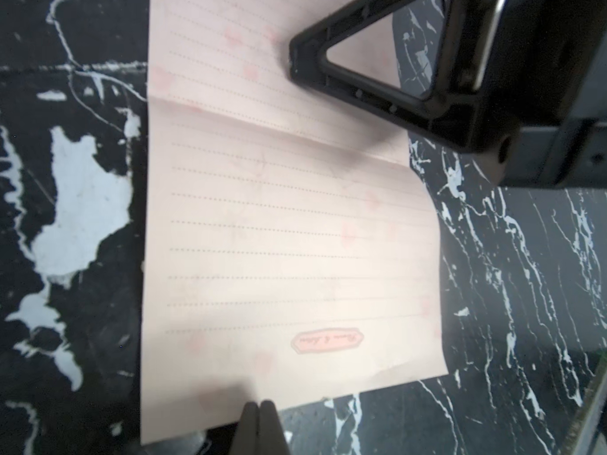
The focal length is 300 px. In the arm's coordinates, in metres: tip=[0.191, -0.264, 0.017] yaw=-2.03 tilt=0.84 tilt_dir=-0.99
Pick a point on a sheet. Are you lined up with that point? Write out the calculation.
Sheet: at (291, 289)
Spot straight below the gripper: (251, 412)
Error right in the picture ~ 0.015 m
Error up in the picture ~ 0.039 m
Picture right, in the arm's axes = (cos(yaw), sin(yaw)) = (cos(-2.03), sin(-2.03)) = (-0.443, -0.896)
Picture up, in the arm's axes = (-sin(yaw), cos(yaw)) = (0.896, -0.443)
Move = error right * picture right + error up * picture up = 0.015 * (-0.443, -0.896) + 0.039 * (0.896, -0.443) = (0.028, -0.031) m
New position = tip + move = (0.191, -0.264) + (0.028, -0.031) = (0.219, -0.295) m
Distance to move = sqrt(0.028**2 + (-0.031)**2) = 0.042 m
Lined up (within 0.02 m)? 0.042 >= 0.02, so no
